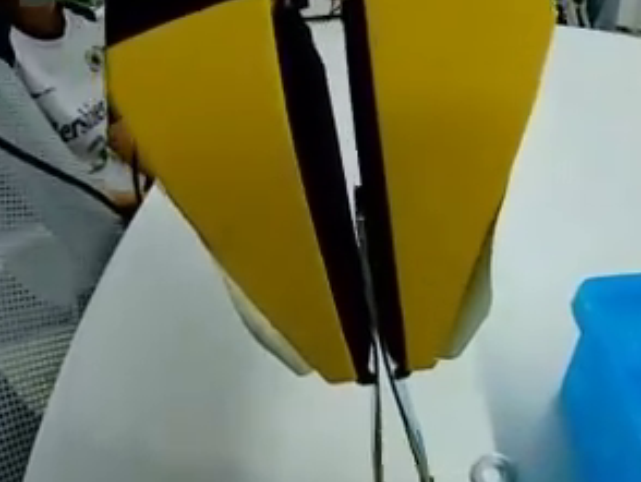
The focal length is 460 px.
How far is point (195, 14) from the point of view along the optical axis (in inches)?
1.78

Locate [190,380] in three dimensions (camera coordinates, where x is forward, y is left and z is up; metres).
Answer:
(0.185, 0.057, -0.057)

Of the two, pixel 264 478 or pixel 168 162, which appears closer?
pixel 168 162

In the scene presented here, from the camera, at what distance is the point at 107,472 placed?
0.505ft

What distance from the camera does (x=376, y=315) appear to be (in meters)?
0.061

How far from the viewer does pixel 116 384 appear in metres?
0.188

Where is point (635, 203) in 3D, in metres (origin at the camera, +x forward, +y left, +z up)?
(0.243, -0.196, 0.029)

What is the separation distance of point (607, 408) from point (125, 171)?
0.889 metres

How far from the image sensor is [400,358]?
5.6cm

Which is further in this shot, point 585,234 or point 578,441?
point 585,234

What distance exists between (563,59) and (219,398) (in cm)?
55.0

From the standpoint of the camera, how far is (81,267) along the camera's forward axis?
0.254 metres

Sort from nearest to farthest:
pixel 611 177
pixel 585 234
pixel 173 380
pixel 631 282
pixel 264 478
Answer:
pixel 631 282, pixel 264 478, pixel 173 380, pixel 585 234, pixel 611 177

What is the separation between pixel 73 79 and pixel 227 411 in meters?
0.741

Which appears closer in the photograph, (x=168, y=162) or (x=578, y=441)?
(x=168, y=162)

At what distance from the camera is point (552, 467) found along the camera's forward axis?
12.9 centimetres

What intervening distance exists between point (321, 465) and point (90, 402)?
112 mm

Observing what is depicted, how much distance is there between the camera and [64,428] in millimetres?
172

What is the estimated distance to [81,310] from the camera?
24.3cm

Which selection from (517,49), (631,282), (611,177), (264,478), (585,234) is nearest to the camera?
(517,49)

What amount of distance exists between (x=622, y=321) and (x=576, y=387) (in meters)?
0.028

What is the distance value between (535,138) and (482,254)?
316 mm

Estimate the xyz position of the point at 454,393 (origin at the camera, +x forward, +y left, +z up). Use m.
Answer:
(0.161, -0.049, -0.057)
